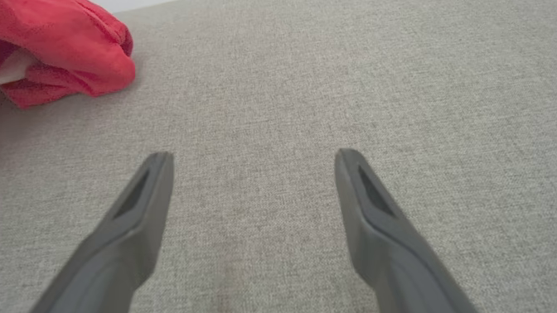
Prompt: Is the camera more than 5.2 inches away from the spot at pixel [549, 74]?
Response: Yes

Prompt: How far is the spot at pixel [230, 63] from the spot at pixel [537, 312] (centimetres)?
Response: 21.3

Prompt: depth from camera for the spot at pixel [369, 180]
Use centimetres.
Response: 10.1

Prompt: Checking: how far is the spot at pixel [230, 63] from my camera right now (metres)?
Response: 0.271

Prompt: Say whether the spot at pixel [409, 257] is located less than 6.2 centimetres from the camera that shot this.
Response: No

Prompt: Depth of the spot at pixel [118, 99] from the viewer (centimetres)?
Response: 25.7

